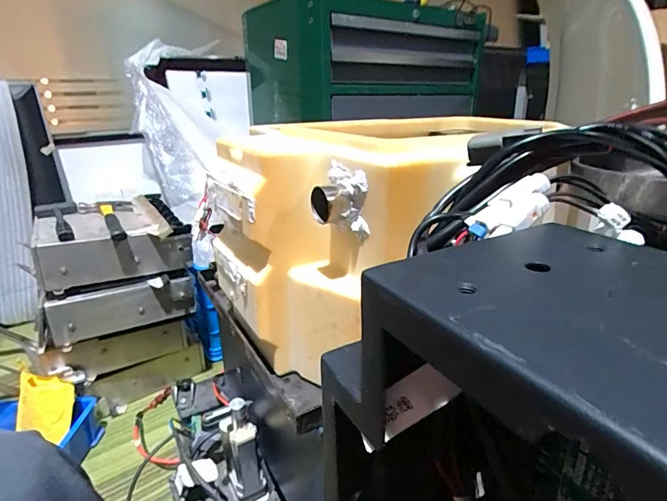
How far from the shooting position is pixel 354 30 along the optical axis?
1.163 meters

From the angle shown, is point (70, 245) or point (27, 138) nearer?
point (70, 245)

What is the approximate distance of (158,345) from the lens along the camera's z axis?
892 mm

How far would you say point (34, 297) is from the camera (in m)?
1.220

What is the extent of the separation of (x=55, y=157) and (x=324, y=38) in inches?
39.33

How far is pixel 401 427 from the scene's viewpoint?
12.2 centimetres

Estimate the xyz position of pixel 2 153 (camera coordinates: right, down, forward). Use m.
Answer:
(-0.968, -0.282, 1.203)

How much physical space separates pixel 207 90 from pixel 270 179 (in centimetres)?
153.0

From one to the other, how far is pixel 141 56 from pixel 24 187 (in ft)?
2.281

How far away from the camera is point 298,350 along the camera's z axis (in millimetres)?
389

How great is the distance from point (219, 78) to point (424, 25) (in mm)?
829

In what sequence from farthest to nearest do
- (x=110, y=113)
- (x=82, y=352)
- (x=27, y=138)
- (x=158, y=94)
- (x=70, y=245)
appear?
(x=110, y=113), (x=158, y=94), (x=27, y=138), (x=82, y=352), (x=70, y=245)

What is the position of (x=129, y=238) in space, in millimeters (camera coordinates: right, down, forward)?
(-386, -23, 780)

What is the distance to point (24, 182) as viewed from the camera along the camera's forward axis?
122.5 cm

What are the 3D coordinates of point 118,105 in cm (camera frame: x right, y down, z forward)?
(-98.9, -66.6, 189.5)

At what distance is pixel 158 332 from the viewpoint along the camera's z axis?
0.891 meters

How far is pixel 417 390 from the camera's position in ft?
0.396

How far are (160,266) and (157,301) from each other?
70mm

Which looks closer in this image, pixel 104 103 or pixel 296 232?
pixel 296 232

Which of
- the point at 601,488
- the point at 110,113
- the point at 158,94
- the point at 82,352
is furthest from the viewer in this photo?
the point at 110,113

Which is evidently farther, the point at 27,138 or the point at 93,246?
the point at 27,138

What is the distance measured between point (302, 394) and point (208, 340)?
27.85 inches

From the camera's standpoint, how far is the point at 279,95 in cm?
175.6
